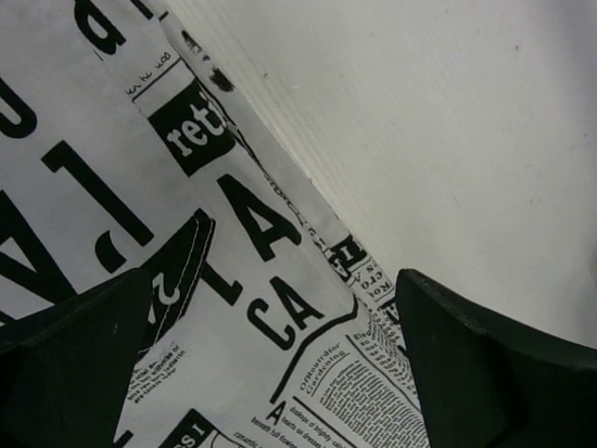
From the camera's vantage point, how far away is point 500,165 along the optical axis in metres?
0.277

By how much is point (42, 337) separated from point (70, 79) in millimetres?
117

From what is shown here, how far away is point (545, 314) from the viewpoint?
32.4 cm

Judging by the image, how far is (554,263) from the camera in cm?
31.4

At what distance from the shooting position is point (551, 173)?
0.964 ft

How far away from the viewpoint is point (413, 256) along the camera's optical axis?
0.270 m

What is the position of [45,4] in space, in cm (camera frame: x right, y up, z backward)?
(-9.2, 7.9, -15.0)

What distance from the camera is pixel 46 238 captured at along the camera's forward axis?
16.9cm

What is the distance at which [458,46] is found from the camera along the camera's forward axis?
24.7 cm

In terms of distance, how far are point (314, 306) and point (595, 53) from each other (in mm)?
250

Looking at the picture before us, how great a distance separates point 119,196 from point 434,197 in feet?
0.599

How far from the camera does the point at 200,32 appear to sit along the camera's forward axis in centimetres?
19.9

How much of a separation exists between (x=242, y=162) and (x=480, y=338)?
0.135 metres

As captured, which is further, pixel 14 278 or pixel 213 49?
pixel 213 49

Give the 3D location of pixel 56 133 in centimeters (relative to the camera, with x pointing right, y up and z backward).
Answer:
(-9.6, 3.6, -16.5)

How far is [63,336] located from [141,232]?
0.322ft

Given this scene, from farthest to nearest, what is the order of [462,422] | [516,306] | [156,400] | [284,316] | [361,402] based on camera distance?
[516,306], [361,402], [284,316], [156,400], [462,422]

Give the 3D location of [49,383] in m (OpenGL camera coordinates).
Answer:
(-0.052, -0.033, -0.085)

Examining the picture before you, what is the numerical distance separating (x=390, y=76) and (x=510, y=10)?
3.51 inches

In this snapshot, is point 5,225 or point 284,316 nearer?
point 5,225

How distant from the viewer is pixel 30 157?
163mm

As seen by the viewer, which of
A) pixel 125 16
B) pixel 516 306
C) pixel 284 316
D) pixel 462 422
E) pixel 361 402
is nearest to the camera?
pixel 462 422

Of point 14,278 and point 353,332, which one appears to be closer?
point 14,278
